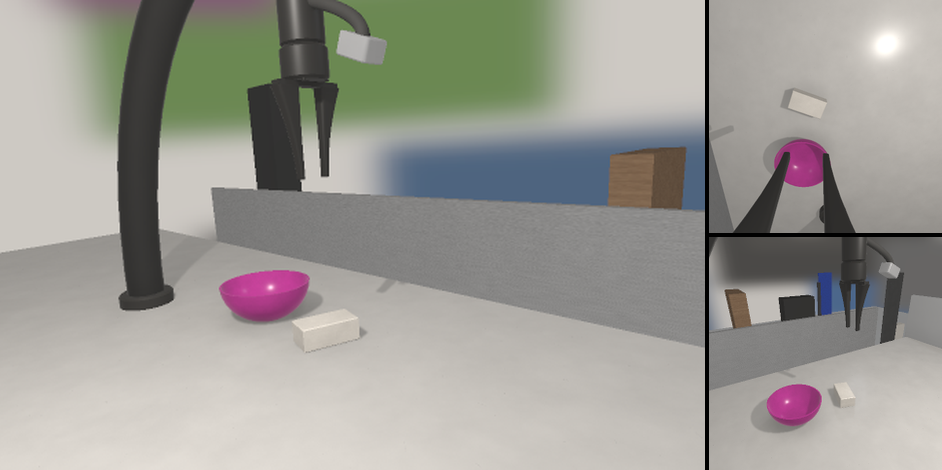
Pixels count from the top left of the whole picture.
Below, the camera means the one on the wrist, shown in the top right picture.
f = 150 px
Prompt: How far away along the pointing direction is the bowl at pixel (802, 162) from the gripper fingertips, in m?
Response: Projected onto the approach axis, the distance from the fingertips to the bowl at pixel (802, 162) comes to 0.207 meters.

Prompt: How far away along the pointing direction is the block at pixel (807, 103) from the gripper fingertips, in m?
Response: Projected onto the approach axis, the distance from the fingertips to the block at pixel (807, 103) comes to 0.185 meters.

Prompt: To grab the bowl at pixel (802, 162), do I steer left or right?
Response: To grasp the bowl at pixel (802, 162), the jaws have to slide left.

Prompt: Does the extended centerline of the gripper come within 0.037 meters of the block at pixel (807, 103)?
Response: yep

